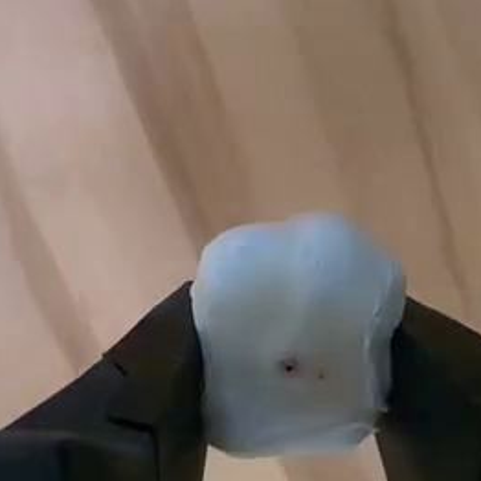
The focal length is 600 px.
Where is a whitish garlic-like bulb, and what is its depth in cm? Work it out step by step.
Position in the image: (302, 283)
Edges: (291, 219), (314, 451)
Span in pixels = sqrt((314 - 291)^2 + (451 - 219)^2) = 233 px
Real span ≈ 3.4 cm
Depth = focal length * real span / span in pixels = 600 * 3.4 / 233 = 8.8 cm
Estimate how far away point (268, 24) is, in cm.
15.6
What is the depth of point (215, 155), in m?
0.163
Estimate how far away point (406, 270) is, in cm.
17.4
